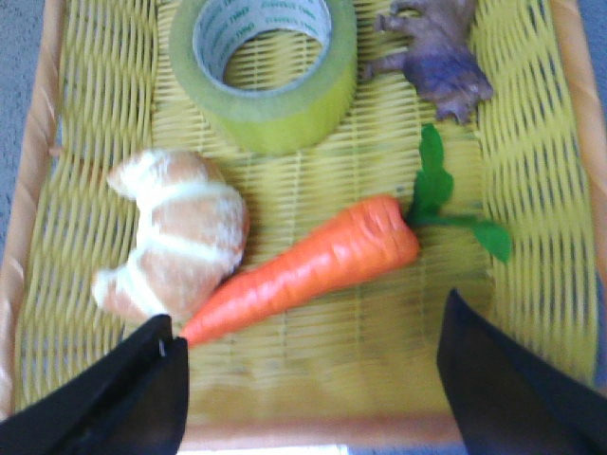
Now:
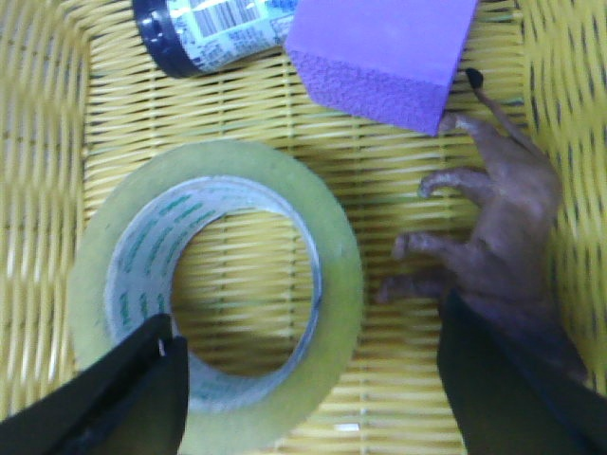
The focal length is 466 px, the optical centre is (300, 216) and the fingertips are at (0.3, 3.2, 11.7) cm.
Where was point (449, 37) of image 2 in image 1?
out of view
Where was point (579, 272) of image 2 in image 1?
[487, 29]
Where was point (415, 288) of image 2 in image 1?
[389, 63]
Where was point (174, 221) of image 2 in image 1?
[229, 18]
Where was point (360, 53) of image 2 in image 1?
out of view
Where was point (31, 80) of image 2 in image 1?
out of view
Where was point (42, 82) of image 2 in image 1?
out of view
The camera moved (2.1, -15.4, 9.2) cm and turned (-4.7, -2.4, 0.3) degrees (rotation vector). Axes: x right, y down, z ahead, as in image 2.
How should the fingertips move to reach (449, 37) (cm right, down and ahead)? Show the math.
Match in image 1: out of view, so can't triangulate
Depth: about 16.1 cm
Right of the camera = (x - centre x) * depth / focal length = (449 - 300) * 16.1 / 466 = 5.1 cm
Down from the camera = (y - centre y) * depth / focal length = (37 - 216) * 16.1 / 466 = -6.2 cm
From the fingertips = (right, down, depth) - fingertips = (5.1, -6.2, 16.1) - (0.3, 3.2, 11.7) = (4.8, -9.4, 4.4) cm
If I closed now, would that point be between the fingertips? no
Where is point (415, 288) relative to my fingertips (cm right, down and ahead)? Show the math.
Match in image 1: (389, 63)
Lens distortion: small
Without the rotation = (389, 63) rotated by (4.7, 2.4, -0.3) degrees = (412, 17)
Disparity in y = 17 - 288 = -271 px
Pixels from centre = 17 - 216 = -199 px
Depth = (focal length * move down - pixels from centre * move ahead) / disparity = (466 * (-15.4) - (-199) * 9.2) / (-271) = (-7176.4 - (-1830.8)) / (-271) = -5345.6 / (-271) = 19.7 cm
Right of the camera = (x - centre x) * depth / focal length = (415 - 300) * 19.7 / 466 = 4.9 cm
Down from the camera = (y - centre y) * depth / focal length = (288 - 216) * 19.7 / 466 = 3.0 cm
From the fingertips = (right, down, depth) - fingertips = (4.9, 3.0, 19.7) - (0.3, 3.2, 11.7) = (4.6, -0.2, 8.0) cm
If I closed now, would that point be between the fingertips? no
